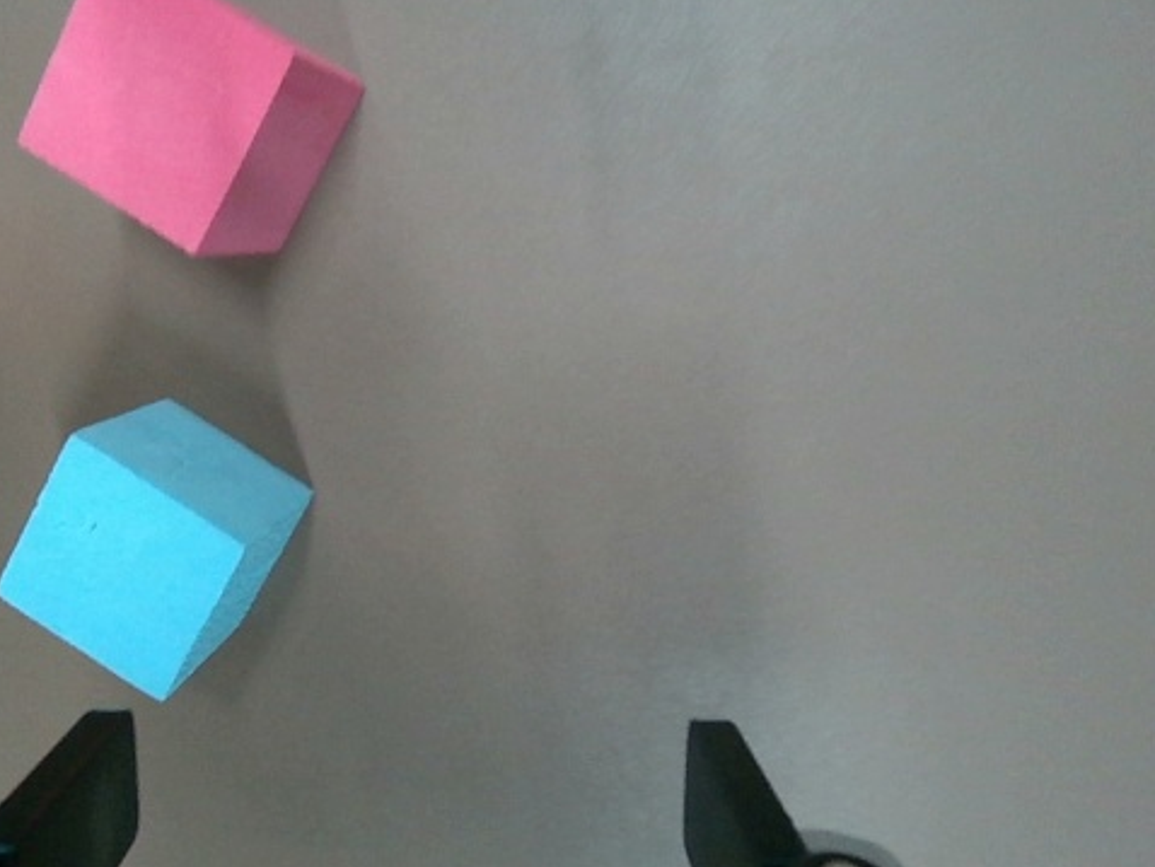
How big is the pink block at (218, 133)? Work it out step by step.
True size ≈ 8.0 cm
Edges: (58, 42), (312, 187)
Apparent size = √((312 - 58)² + (187 - 42)²) = 292 px
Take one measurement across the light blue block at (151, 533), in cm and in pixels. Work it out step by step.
True size ≈ 7.9 cm
Edges: (80, 648), (216, 431)
Apparent size = √((216 - 80)² + (648 - 431)²) = 256 px
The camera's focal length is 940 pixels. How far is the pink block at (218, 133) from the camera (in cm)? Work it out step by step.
Depth = focal length · true size / apparent size = 940 · 8.0 / 292 = 25.8 cm
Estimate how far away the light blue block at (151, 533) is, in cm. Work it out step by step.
Depth = focal length · true size / apparent size = 940 · 7.9 / 256 = 29.0 cm
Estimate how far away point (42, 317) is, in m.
0.325
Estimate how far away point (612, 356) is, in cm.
29.4
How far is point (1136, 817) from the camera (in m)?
0.293
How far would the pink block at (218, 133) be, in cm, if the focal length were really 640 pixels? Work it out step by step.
Depth = focal length · true size / apparent size = 640 · 8.0 / 292 = 17.5 cm
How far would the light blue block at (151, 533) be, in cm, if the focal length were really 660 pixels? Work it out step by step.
Depth = focal length · true size / apparent size = 660 · 7.9 / 256 = 20.4 cm
